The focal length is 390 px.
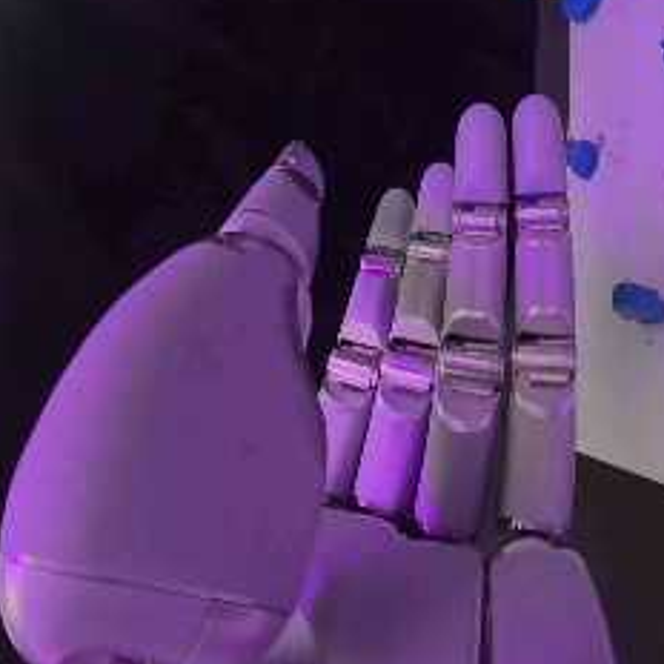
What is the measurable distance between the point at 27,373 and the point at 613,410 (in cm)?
82.4

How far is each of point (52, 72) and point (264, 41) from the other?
0.487 m

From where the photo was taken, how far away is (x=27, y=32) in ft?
2.073

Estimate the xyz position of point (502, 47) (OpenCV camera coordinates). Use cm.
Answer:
(31.5, -39.1, 58.5)

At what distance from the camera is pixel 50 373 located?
58.6 cm

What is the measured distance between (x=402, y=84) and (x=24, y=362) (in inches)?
31.26

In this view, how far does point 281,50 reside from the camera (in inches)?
23.45

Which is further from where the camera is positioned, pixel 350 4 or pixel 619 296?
pixel 350 4

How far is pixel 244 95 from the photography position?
594 millimetres

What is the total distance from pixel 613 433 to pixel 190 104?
0.678 meters

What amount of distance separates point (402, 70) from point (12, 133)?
2.686 feet

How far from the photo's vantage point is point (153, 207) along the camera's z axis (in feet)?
1.940

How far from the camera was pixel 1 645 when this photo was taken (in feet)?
1.835

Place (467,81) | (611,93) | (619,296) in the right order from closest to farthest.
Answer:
(619,296) < (611,93) < (467,81)

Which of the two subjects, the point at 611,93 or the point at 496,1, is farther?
the point at 496,1

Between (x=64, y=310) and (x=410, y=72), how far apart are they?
692 mm

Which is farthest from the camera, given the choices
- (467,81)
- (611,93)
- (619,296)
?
(467,81)

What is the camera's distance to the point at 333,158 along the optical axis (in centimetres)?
58.5

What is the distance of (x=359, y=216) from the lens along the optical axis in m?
0.580

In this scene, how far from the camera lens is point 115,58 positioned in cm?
60.9

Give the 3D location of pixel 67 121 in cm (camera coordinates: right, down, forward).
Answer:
(-52.2, -33.0, 60.8)

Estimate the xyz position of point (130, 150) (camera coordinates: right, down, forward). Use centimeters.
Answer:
(-35.6, -25.7, 59.8)
